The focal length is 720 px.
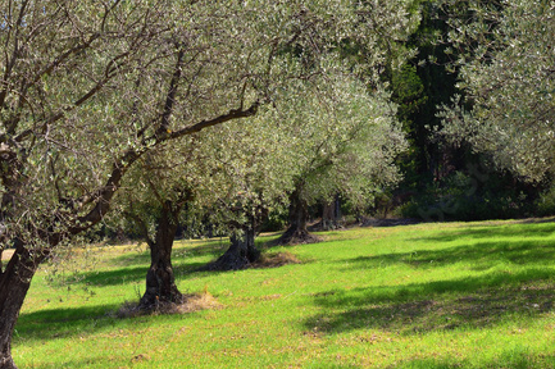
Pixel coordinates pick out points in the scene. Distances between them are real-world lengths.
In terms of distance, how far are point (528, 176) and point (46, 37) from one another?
1971cm

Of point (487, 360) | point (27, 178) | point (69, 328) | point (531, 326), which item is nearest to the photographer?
point (27, 178)

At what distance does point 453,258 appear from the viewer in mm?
33970

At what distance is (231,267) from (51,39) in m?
26.7

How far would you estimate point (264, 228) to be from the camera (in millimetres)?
65129

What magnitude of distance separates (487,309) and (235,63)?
11242 millimetres

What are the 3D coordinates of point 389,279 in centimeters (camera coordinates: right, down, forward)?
(408, 361, 2849)

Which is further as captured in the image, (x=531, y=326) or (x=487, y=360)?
(x=531, y=326)

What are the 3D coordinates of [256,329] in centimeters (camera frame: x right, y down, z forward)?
(-63, 409, 2046)

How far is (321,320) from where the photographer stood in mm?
20968

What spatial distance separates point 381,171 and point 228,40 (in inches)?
1483

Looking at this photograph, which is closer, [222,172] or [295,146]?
[222,172]

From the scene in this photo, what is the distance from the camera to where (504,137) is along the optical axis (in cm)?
3958

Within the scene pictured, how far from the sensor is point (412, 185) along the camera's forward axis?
7032 cm

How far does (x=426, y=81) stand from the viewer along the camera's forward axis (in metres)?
70.8

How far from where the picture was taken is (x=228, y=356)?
56.7ft

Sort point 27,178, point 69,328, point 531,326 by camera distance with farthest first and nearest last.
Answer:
point 69,328, point 531,326, point 27,178

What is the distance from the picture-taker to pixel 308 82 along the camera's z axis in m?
14.0

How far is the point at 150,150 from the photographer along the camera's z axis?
12673mm

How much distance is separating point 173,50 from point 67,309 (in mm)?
17848

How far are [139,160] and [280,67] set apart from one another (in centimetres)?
314

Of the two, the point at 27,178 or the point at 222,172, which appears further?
the point at 222,172

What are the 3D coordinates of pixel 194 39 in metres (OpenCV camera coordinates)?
(-1.45, -2.51, 12.32)
